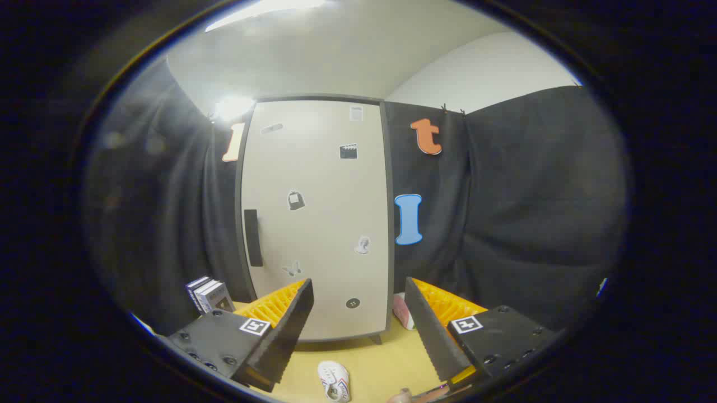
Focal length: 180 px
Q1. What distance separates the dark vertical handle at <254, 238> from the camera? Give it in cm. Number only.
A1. 34.1

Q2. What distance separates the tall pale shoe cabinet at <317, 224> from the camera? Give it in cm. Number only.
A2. 38.2

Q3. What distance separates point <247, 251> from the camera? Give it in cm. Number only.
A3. 33.8

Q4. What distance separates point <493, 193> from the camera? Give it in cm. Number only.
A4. 84.9

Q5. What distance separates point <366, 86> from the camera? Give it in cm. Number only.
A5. 201.9

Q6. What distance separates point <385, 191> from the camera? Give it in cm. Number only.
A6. 42.0

